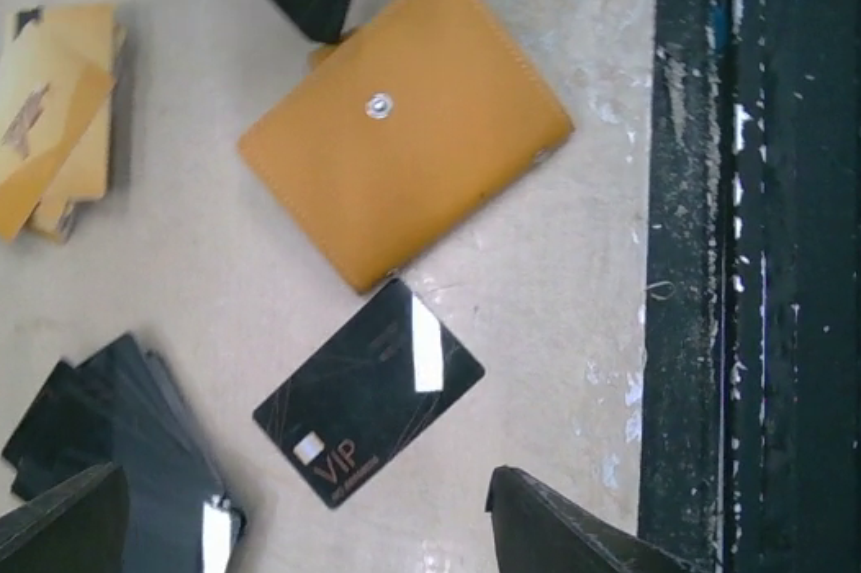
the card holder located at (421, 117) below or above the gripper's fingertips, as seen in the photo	Above.
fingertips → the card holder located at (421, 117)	168 mm.
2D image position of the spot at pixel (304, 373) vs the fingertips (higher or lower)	Higher.
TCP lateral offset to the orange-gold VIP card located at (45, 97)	121 mm left.
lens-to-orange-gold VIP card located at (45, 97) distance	302 mm.
